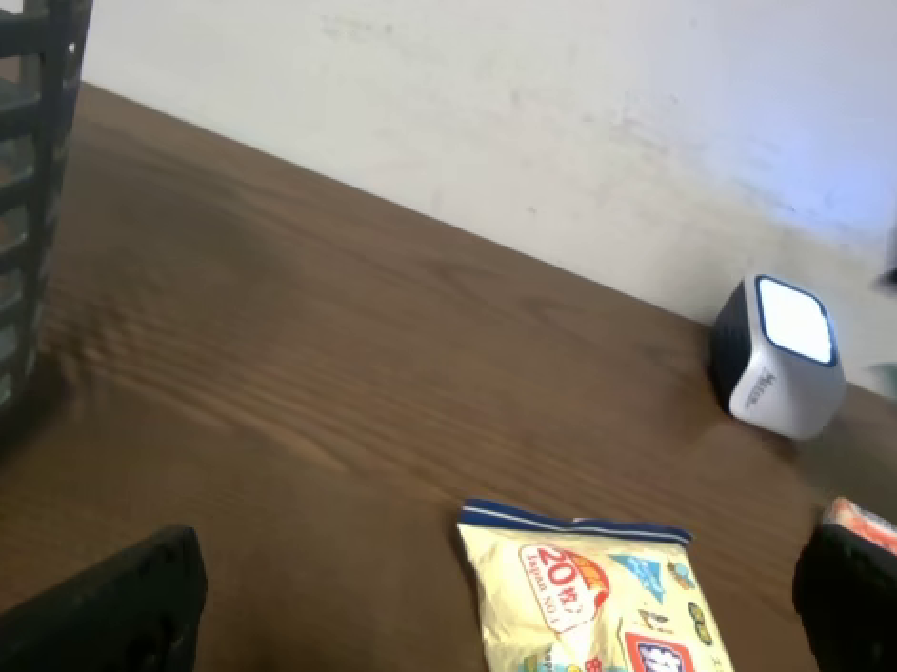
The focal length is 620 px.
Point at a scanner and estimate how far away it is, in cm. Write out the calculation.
Pixel: (777, 356)
Edge pixels: (711, 332), (844, 380)
Size in pixels = sqrt((844 - 711)**2 + (380 - 332)**2) = 141 px
Physical size ~ 11.7 cm
Distance from the camera = focal length * physical size / size in pixels = 620 * 11.7 / 141 = 51.4 cm
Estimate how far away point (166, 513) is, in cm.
26.0
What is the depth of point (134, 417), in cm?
29.2
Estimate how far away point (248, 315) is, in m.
0.384
